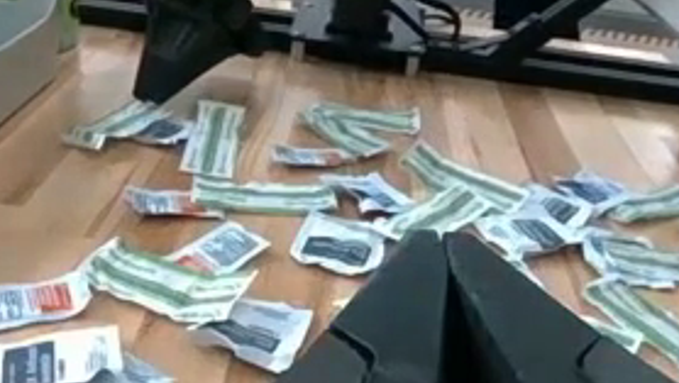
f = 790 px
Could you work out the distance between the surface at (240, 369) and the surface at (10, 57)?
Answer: 11.3 inches
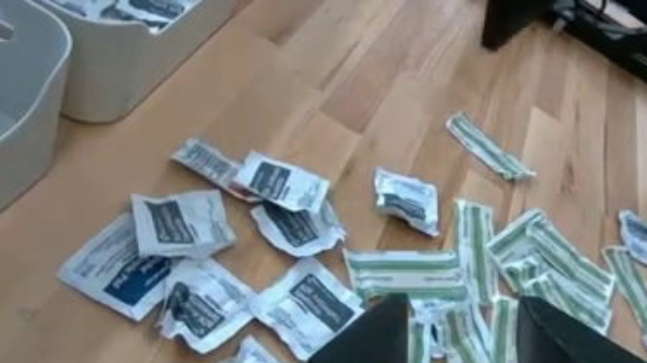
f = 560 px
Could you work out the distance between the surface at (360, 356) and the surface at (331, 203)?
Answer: 12.0 inches
